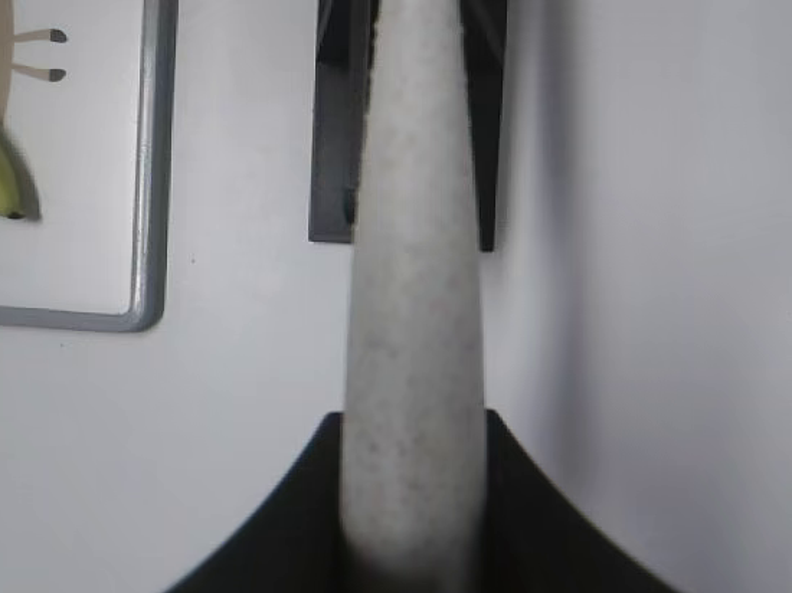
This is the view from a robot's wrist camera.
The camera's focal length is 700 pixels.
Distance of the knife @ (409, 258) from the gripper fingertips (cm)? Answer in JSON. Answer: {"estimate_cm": 5}
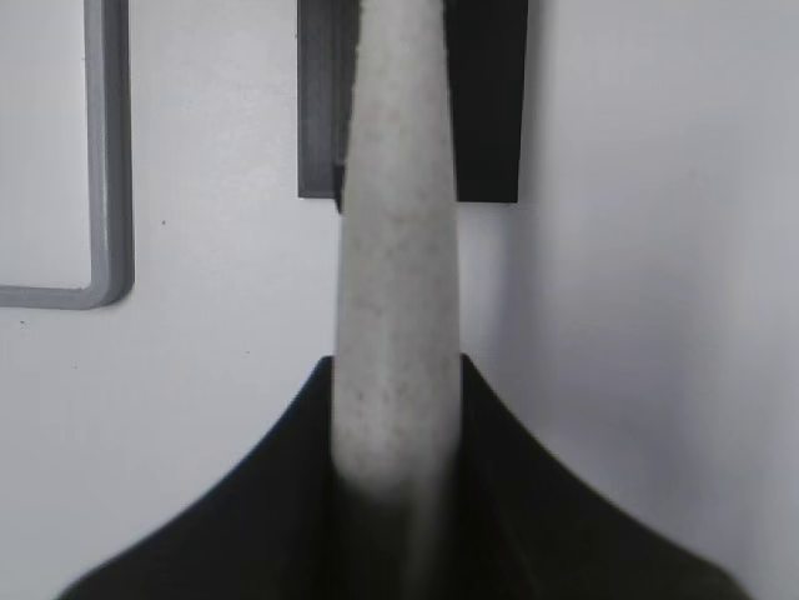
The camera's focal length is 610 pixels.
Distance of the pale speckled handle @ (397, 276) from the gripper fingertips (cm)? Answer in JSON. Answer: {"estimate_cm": 4}
